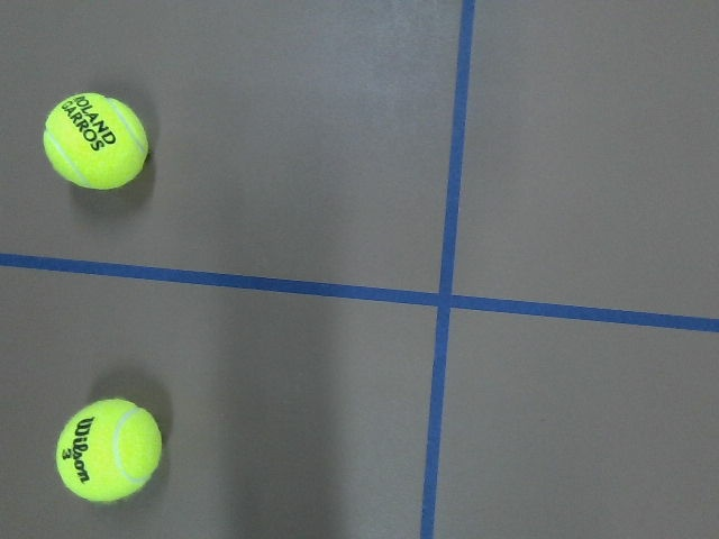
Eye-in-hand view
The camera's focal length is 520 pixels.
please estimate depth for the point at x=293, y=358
About 40.4 centimetres.

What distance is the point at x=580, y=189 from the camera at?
About 40.3 centimetres.

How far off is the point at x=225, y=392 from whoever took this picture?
About 40.4 centimetres.

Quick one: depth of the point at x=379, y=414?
About 40.0 centimetres.

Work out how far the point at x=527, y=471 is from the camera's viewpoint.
About 39.5 centimetres.

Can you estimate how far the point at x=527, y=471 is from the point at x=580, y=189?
About 22.1 centimetres.

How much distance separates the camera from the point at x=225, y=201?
About 41.0 centimetres.

